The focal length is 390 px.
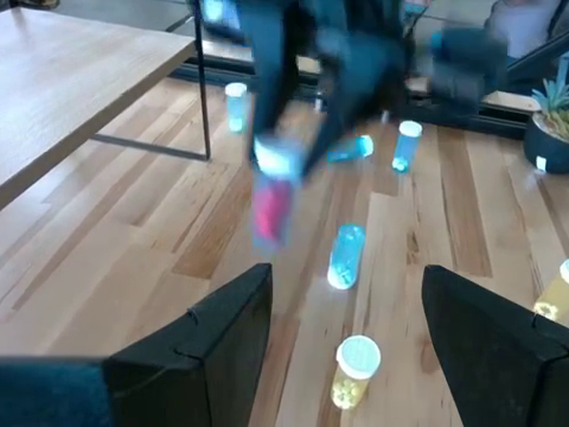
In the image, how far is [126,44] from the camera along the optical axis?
367 mm

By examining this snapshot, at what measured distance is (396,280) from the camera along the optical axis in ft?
1.17

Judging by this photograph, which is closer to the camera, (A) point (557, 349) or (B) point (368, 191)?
(A) point (557, 349)

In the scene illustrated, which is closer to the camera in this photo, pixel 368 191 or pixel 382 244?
pixel 382 244

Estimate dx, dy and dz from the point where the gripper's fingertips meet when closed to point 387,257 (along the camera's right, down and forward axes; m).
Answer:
(0.083, 0.025, 0.269)

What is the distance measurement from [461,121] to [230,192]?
37.9cm

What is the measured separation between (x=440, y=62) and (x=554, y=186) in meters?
0.39

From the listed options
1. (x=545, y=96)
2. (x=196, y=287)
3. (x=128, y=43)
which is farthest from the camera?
(x=545, y=96)

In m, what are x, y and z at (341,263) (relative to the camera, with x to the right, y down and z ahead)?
(0.050, 0.044, 0.331)

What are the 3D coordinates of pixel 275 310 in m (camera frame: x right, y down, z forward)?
(-0.007, 0.082, 0.327)

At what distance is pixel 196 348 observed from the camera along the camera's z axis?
62 mm

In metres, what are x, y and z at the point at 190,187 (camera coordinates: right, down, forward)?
(-0.105, -0.029, 0.445)

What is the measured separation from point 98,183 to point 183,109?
0.615 feet

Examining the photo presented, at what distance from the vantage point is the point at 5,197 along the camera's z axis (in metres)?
0.22

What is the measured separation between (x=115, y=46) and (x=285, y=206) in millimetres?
257

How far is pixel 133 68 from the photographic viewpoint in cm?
33.0

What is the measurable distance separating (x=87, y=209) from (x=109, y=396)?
1.377ft

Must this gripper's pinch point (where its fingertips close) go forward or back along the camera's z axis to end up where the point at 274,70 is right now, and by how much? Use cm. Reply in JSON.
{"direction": "forward", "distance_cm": 9.1}

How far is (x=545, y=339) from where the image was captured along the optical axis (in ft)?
0.20

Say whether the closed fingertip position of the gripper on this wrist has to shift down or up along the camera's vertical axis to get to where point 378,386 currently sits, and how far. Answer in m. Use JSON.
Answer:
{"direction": "down", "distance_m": 0.109}

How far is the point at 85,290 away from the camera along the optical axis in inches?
13.24

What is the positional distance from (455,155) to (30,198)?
1.706 ft

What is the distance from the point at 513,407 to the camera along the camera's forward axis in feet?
0.21

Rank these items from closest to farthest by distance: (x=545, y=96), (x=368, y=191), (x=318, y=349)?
1. (x=318, y=349)
2. (x=368, y=191)
3. (x=545, y=96)

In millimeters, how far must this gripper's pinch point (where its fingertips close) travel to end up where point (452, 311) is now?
30

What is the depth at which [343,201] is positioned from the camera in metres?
0.44

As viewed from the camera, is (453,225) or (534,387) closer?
(534,387)
